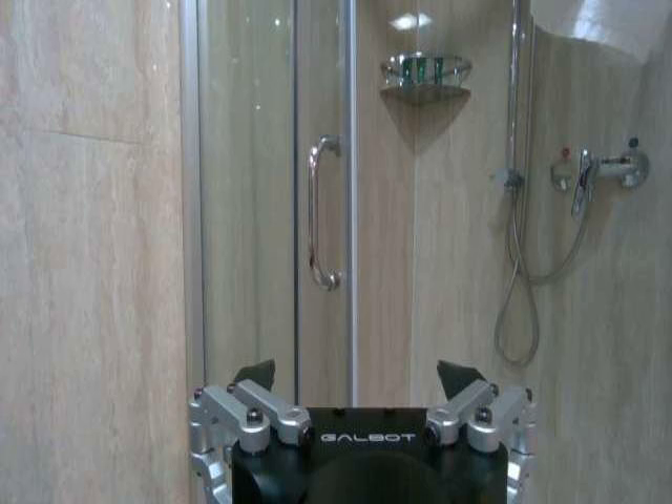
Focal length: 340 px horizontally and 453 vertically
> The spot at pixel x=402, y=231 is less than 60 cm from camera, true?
no
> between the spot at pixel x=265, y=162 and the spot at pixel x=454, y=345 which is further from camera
spot at pixel x=454, y=345
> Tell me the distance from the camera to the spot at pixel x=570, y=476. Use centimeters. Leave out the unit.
96.7
